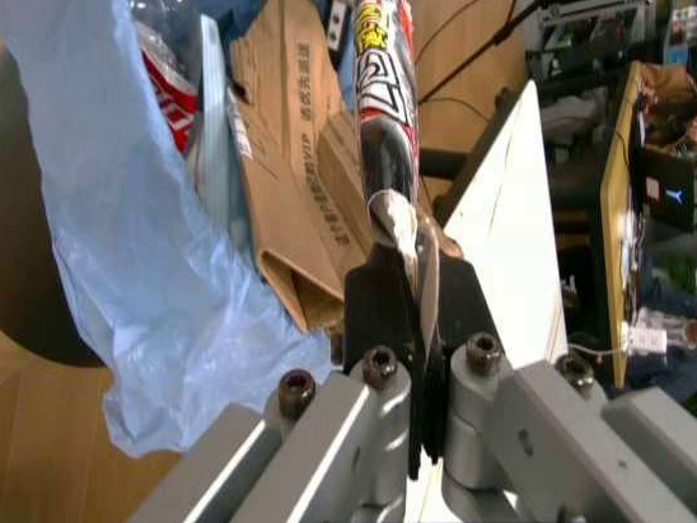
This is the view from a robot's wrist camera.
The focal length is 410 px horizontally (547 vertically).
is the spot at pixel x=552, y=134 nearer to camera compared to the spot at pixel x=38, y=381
No.
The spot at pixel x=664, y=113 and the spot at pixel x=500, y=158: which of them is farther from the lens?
The spot at pixel x=664, y=113.
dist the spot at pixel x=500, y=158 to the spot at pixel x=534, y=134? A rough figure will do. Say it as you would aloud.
Seventeen centimetres.
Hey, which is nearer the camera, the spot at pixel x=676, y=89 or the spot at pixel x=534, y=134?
The spot at pixel x=534, y=134.
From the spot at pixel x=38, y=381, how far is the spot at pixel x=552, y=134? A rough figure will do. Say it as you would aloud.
Two hundred twenty-eight centimetres.
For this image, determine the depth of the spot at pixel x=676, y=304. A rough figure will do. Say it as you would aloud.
Two hundred sixteen centimetres.
